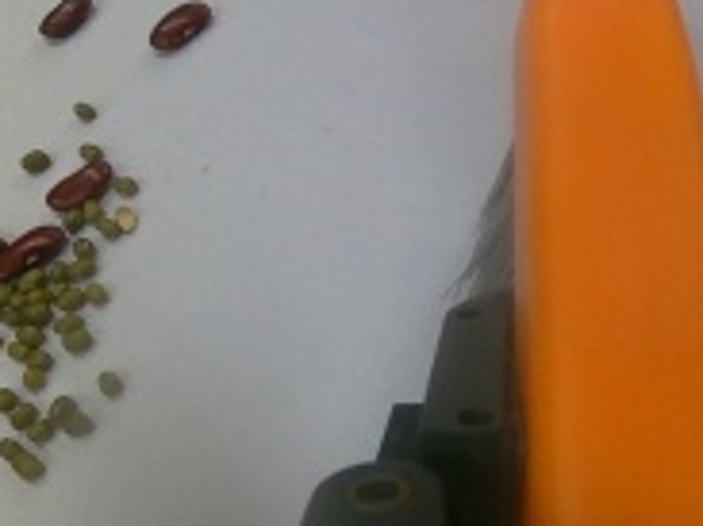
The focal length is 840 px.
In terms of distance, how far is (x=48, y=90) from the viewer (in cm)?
22.4

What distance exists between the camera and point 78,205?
199 millimetres

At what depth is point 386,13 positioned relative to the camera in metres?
0.21

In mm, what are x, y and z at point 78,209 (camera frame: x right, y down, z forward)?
(-57, -11, 199)

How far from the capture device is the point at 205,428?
0.543ft

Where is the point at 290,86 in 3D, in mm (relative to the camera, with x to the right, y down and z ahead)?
(-13, -41, 203)

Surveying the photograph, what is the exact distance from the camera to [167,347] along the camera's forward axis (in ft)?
0.58

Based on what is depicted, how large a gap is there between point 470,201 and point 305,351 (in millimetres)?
45

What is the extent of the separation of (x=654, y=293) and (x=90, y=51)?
7.27 inches

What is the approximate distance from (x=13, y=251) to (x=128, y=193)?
26 millimetres

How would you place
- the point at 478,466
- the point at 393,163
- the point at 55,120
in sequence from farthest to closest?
the point at 55,120 → the point at 393,163 → the point at 478,466

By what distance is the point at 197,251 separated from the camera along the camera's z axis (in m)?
0.19

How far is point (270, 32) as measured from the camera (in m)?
0.21

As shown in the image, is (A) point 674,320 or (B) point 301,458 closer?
(A) point 674,320

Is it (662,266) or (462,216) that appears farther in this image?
(462,216)

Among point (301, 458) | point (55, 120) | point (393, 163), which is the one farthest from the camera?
point (55, 120)

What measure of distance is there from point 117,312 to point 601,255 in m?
0.13

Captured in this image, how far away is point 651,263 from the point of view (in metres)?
0.08

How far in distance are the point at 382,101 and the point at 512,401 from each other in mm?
123

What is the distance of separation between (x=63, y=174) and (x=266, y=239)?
0.182ft

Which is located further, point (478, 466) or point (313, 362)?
point (313, 362)

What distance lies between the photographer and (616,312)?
75mm

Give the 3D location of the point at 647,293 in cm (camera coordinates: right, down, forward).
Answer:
(2.8, 0.3, 7.5)
